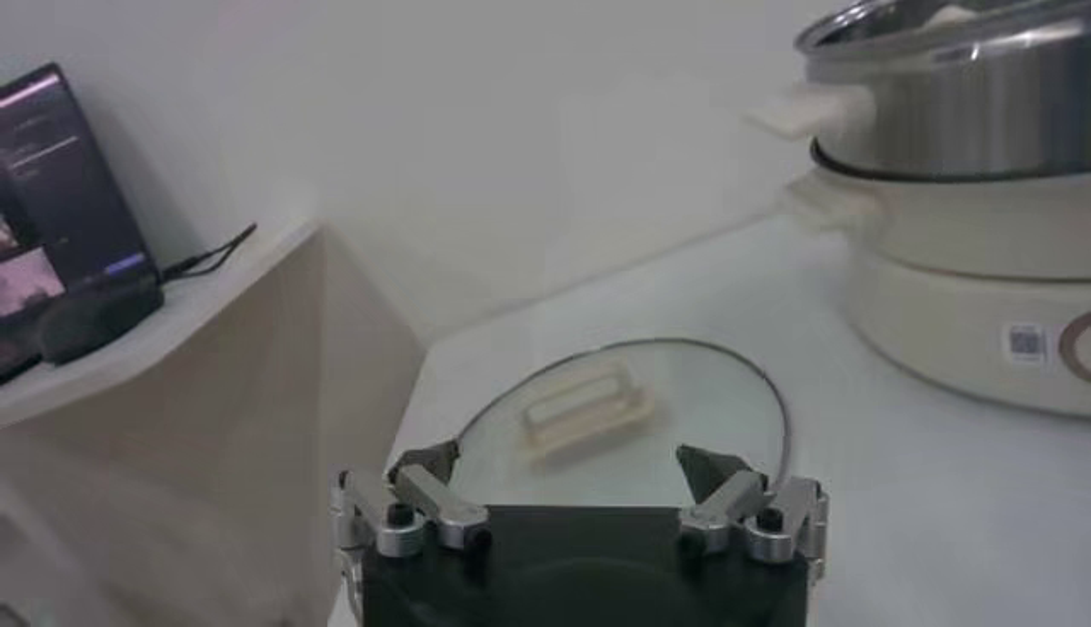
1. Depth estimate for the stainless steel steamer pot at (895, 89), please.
10.7 inches
